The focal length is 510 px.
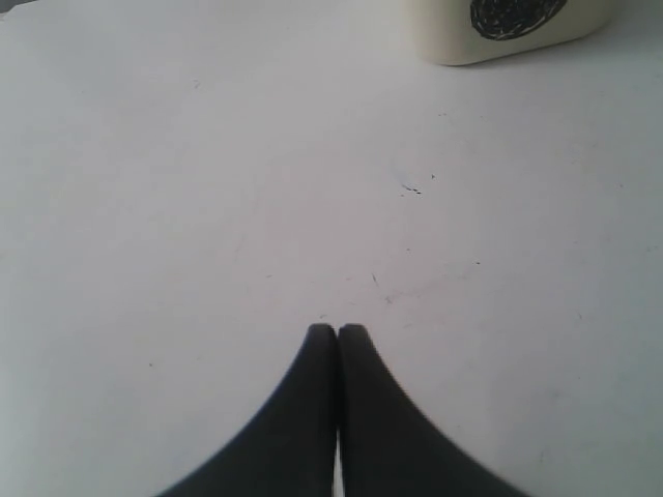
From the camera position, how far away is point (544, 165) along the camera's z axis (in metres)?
0.307

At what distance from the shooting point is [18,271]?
35.8 centimetres

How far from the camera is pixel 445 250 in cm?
28.2

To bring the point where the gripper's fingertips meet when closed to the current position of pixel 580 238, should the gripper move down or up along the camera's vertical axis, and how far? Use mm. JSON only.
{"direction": "up", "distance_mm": 25}

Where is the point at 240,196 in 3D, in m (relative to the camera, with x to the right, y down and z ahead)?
(-0.062, -0.020, 0.355)

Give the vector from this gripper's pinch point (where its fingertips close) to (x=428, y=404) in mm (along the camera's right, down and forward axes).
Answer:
(42, 47, 107)

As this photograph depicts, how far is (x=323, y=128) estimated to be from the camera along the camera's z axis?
38.5cm

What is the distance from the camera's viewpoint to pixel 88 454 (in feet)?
0.832

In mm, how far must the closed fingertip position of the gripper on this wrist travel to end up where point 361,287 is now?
159

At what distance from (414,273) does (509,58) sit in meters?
0.208

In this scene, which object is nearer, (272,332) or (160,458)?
(160,458)

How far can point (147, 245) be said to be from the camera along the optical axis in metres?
0.343

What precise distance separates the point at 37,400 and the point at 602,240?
0.312 m

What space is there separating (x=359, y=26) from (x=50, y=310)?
0.349m

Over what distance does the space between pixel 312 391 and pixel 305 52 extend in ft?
1.398

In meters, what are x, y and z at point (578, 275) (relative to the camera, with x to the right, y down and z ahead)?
(0.122, 0.025, 0.252)

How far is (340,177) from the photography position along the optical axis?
34.2 centimetres

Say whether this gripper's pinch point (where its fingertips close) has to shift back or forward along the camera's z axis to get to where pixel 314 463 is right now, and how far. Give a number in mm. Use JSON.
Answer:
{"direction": "back", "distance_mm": 53}

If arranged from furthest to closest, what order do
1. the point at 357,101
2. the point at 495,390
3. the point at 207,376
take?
the point at 357,101 > the point at 207,376 > the point at 495,390

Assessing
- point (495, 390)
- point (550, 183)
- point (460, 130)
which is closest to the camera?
point (495, 390)

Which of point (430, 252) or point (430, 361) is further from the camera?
point (430, 252)

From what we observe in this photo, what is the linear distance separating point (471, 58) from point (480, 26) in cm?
2.7

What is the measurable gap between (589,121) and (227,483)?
1.077ft

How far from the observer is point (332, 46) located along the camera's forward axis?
0.465m

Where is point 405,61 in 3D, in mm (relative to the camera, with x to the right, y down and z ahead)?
(62, -134, 418)

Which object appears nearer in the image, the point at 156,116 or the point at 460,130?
the point at 460,130

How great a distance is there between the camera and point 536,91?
35.4cm
